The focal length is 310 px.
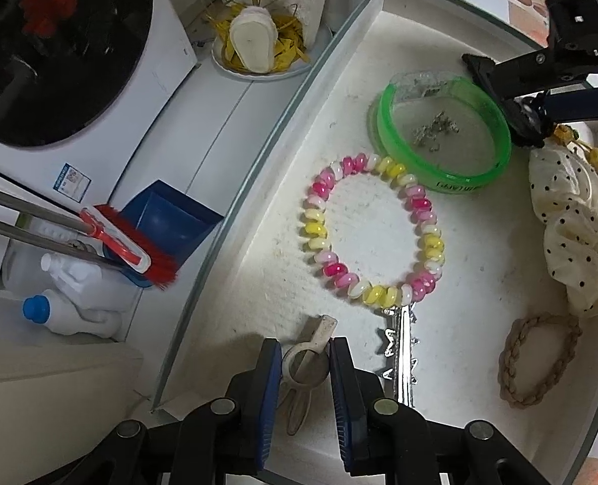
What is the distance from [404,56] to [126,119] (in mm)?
756

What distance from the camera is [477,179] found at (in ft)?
0.431

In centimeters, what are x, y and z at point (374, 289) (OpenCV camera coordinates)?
(3.1, 1.9, 12.5)

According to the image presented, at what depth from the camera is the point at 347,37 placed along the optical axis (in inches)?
5.69

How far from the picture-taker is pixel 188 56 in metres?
0.795

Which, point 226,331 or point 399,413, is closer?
point 399,413

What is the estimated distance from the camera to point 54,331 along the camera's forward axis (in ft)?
1.657

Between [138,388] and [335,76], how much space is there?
80.8 centimetres

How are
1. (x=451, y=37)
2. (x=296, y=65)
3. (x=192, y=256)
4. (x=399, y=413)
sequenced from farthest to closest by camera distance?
(x=296, y=65), (x=192, y=256), (x=451, y=37), (x=399, y=413)

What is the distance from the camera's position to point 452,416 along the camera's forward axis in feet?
0.393

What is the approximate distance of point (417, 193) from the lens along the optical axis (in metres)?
0.140

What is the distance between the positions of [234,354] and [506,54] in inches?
10.62

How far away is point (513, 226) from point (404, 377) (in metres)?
0.099

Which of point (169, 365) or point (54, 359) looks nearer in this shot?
point (169, 365)

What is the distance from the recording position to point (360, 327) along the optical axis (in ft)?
0.434

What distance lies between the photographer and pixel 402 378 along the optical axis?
120 millimetres

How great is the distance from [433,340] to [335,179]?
0.291ft

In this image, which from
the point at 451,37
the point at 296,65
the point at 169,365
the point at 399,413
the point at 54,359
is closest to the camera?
the point at 399,413

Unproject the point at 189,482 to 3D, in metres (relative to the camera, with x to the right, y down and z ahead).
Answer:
(-0.022, 0.047, 0.045)

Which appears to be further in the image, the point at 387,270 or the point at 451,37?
the point at 451,37

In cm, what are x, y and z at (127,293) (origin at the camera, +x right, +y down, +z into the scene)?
(-41.2, 11.4, 65.9)

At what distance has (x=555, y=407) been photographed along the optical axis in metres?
0.114

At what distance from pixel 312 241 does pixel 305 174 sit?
0.119ft
